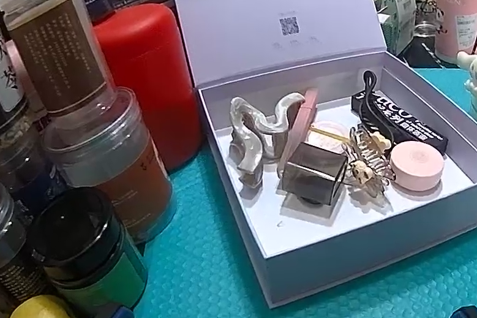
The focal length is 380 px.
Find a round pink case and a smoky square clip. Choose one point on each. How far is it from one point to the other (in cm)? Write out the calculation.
Round pink case: at (416, 165), depth: about 31.3 cm
Smoky square clip: at (311, 174), depth: about 29.7 cm
Gap in the image plane: about 9.3 cm
Depth gap = 31.3 - 29.7 = 1.6 cm
Straight-line distance = sqrt(gap in the image plane^2 + depth gap^2) = sqrt(9.3^2 + 1.6^2) = 9.4 cm
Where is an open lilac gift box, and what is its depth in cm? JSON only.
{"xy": [388, 254], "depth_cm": 26.3}
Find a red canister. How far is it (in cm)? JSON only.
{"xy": [149, 76], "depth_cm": 28.9}
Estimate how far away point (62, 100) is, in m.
0.222
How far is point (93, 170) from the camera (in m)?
0.241
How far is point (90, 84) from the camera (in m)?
0.229
